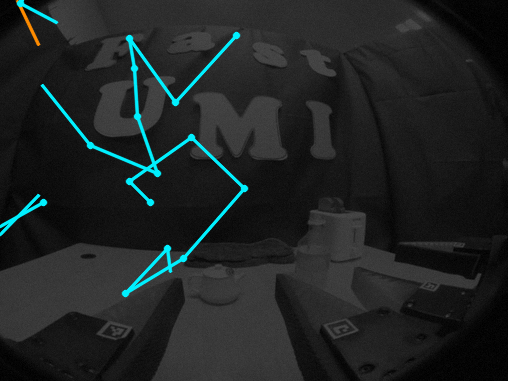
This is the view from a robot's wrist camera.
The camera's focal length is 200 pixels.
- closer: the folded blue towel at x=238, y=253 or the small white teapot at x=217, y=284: The small white teapot.
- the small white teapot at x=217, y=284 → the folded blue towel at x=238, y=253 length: 27.6 centimetres.
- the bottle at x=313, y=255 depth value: 32.5 centimetres.
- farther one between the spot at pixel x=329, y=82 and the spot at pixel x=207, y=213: The spot at pixel x=329, y=82.
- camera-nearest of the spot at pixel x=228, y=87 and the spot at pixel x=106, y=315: The spot at pixel x=106, y=315.
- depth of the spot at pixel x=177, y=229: 68.1 centimetres.
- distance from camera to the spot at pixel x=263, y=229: 77.0 centimetres.
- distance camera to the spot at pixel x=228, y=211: 73.3 centimetres.
